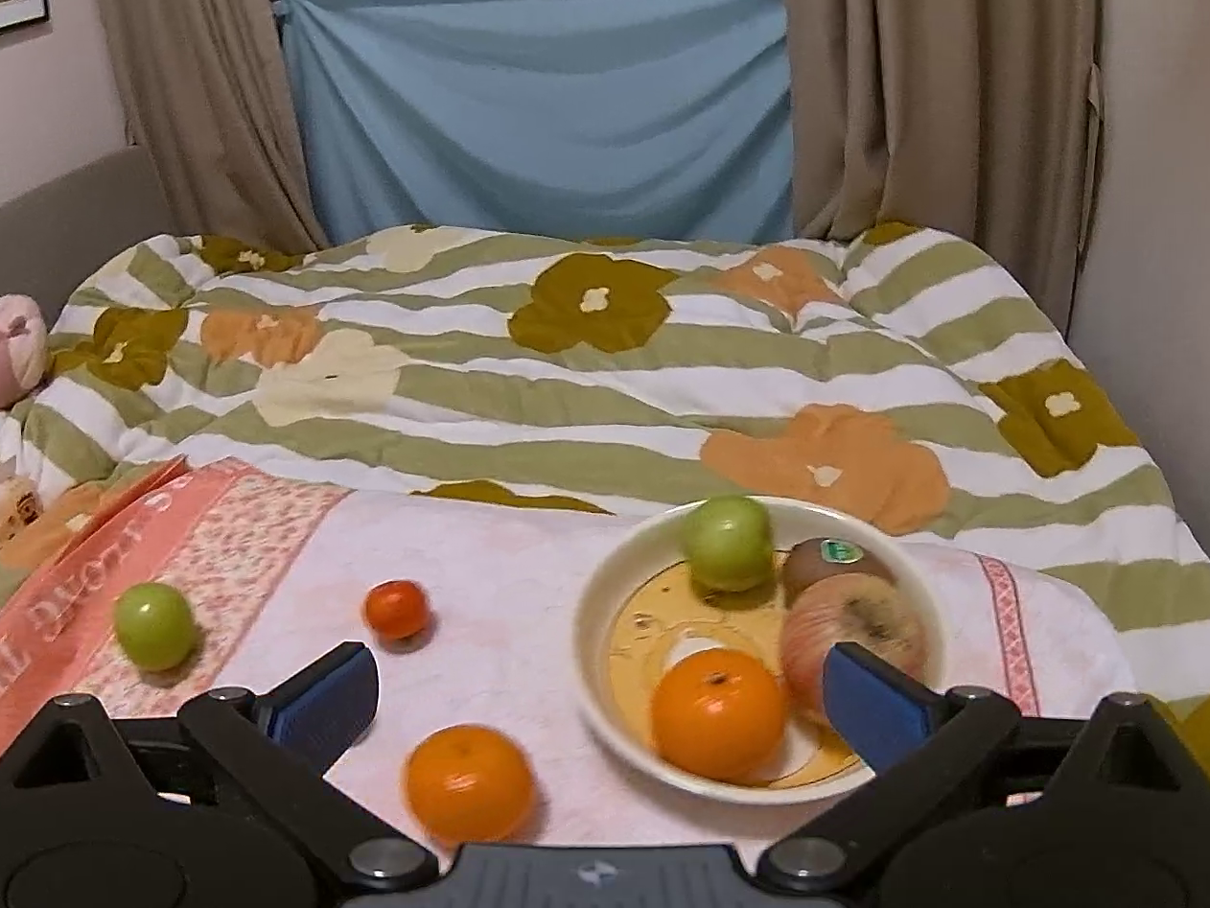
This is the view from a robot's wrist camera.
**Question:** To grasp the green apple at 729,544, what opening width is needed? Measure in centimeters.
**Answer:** 5.0 centimeters

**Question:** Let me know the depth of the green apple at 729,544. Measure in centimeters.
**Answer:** 37.8 centimeters

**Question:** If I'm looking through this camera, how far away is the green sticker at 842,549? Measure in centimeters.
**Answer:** 36.8 centimeters

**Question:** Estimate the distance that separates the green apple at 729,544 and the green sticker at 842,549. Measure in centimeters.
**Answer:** 6.2 centimeters

